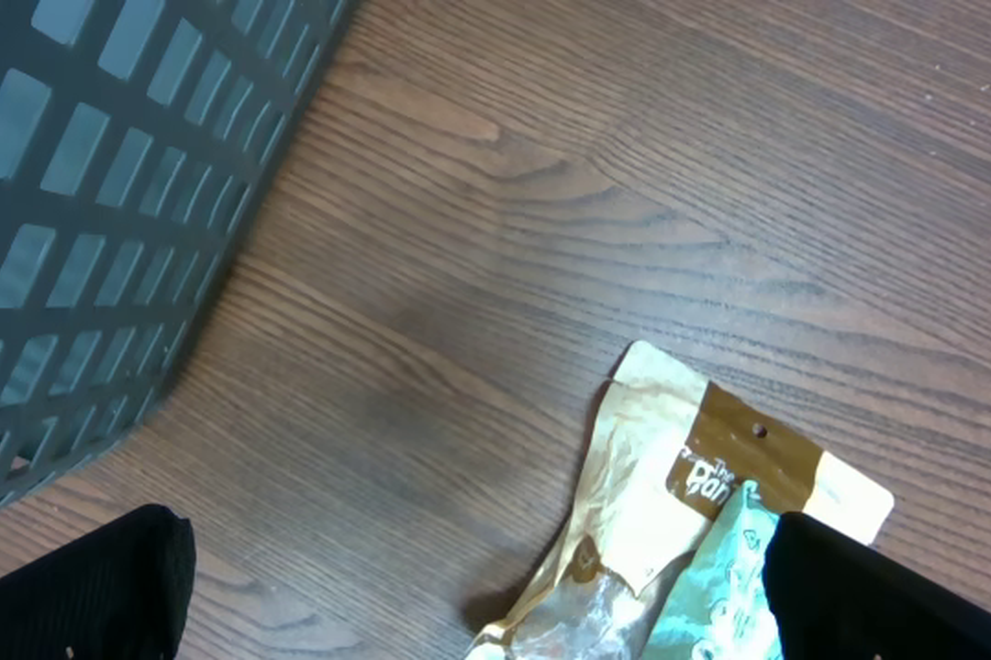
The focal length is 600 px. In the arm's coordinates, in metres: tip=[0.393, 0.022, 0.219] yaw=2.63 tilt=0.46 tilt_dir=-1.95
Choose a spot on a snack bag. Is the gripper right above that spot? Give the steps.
Snack bag: at (683, 442)
Where the gripper would land: (495, 395)
Offset right in the image ≈ 0.097 m
Offset up in the image ≈ -0.022 m
Image right, in the arm's axes = (cos(yaw), sin(yaw)) = (cos(2.63), sin(2.63)) = (-0.872, 0.490)
Image up, in the arm's axes = (-sin(yaw), cos(yaw)) = (-0.490, -0.872)
Move = offset right × image right + offset up × image up = 0.097 × (-0.872, 0.490) + (-0.022) × (-0.490, -0.872) = (-0.074, 0.067) m
Goal = tip + move = (0.393, 0.022) + (-0.074, 0.067) = (0.319, 0.089) m
Distance to move = √((-0.074)² + 0.067²) = 0.100 m
Lined up (within 0.02 m)? 0.100 ≥ 0.02, so no
